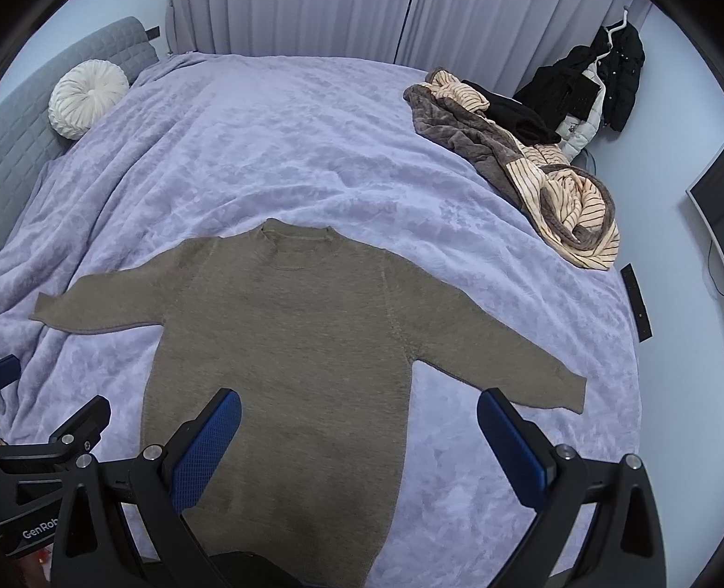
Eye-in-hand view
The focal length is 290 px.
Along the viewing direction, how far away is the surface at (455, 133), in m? Approx. 0.640 meters
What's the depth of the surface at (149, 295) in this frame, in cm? Approx. 39.4 centimeters
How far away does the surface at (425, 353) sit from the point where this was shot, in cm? Approx. 41.9 centimeters
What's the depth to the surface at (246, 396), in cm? Approx. 35.3 centimeters
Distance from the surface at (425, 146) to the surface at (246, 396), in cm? Approx. 67.4 centimeters
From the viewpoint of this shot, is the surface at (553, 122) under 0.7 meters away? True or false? False
